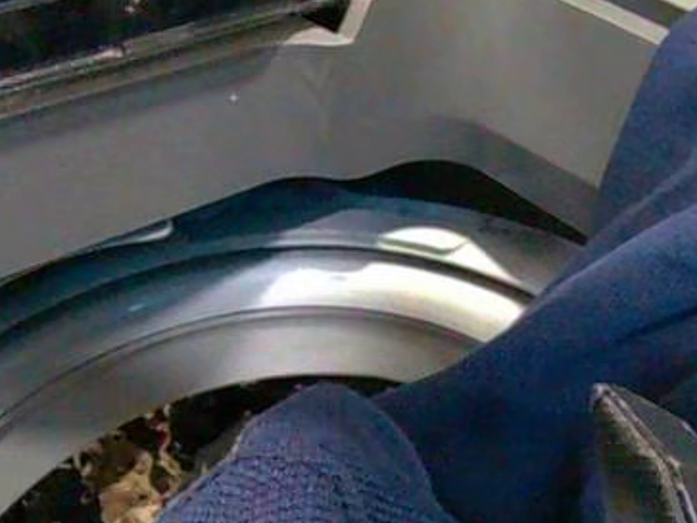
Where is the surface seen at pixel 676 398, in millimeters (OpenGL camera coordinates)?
(60, -25, -140)

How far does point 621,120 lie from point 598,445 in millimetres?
214

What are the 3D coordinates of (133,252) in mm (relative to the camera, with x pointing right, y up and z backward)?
(-106, 4, -392)

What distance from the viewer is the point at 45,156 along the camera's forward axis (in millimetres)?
300

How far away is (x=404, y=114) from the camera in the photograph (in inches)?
13.91

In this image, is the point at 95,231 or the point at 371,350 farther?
the point at 371,350

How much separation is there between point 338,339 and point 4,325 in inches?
6.65

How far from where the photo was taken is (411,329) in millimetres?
418

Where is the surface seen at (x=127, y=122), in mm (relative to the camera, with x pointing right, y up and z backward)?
(-86, 54, -310)

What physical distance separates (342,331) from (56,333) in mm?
147

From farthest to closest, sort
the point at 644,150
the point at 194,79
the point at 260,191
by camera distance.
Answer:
the point at 260,191, the point at 194,79, the point at 644,150

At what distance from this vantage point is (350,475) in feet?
0.298

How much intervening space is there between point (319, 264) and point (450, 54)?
0.132 meters

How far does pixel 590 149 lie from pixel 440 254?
0.369 ft

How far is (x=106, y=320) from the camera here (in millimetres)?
394

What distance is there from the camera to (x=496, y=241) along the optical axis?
390mm

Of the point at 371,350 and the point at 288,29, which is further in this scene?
the point at 371,350

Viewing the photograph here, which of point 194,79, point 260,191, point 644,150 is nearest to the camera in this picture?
point 644,150

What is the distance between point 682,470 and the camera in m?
0.081

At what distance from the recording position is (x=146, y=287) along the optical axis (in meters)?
0.401

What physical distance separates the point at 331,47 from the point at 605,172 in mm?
124

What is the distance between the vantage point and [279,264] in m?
0.415

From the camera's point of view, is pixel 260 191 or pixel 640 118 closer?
pixel 640 118
